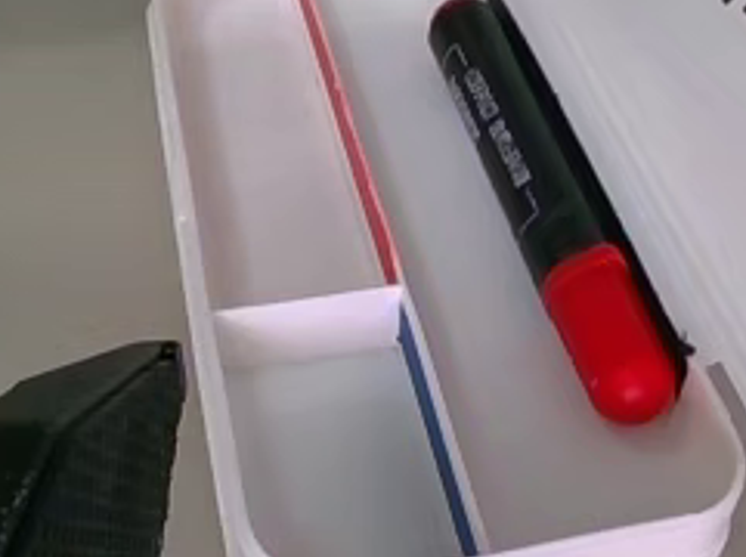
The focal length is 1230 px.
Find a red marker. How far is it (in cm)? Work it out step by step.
Location: (592, 298)
Edges: (514, 227), (587, 193)
Size in pixels = sqrt((587 - 514)**2 + (227 - 193)**2) = 81 px
Physical size ~ 1.6 cm
Depth = focal length * physical size / size in pixels = 1230 * 1.6 / 81 = 24.3 cm
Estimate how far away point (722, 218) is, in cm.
23.1
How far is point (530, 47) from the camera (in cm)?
28.2
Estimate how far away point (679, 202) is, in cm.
24.3
